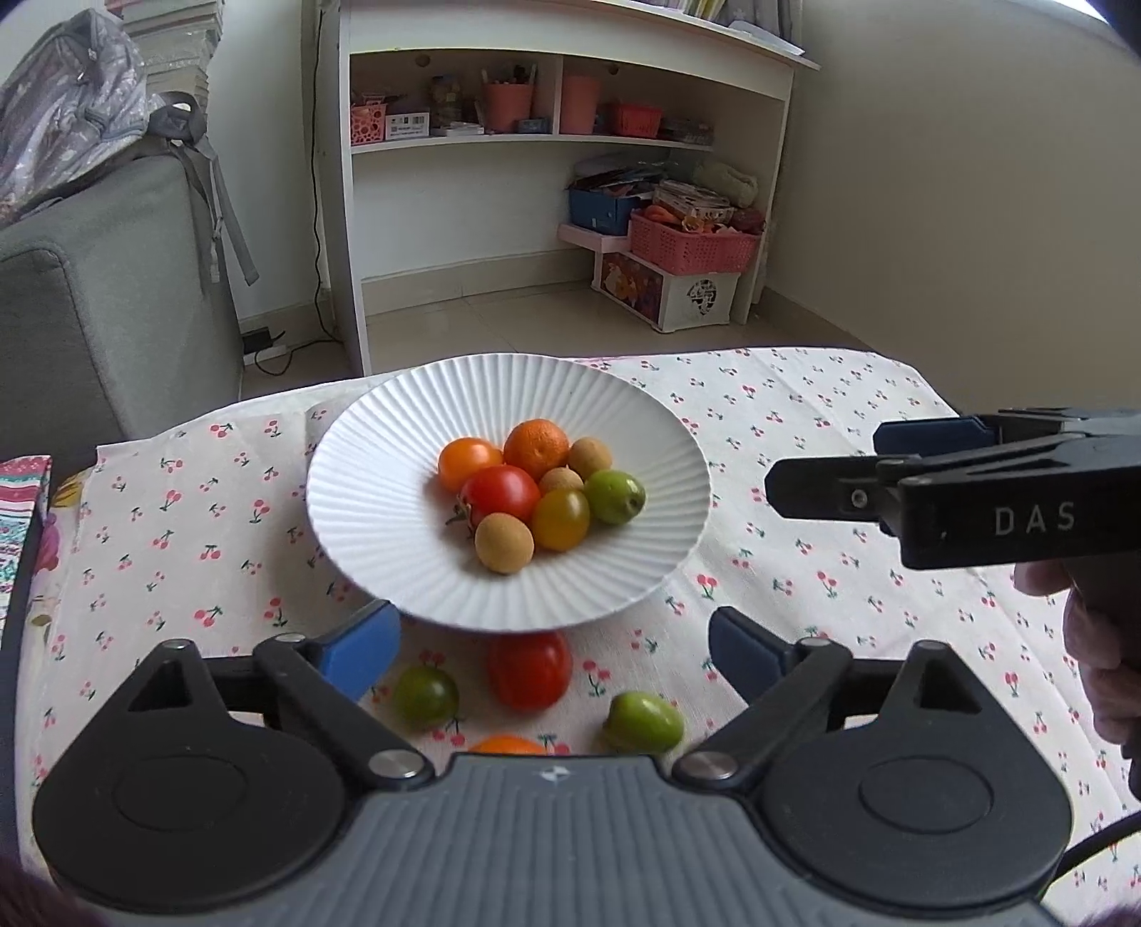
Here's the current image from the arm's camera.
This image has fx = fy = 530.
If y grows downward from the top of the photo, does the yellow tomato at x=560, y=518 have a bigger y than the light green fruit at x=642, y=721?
no
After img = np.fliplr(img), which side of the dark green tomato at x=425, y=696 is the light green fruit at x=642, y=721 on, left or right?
left
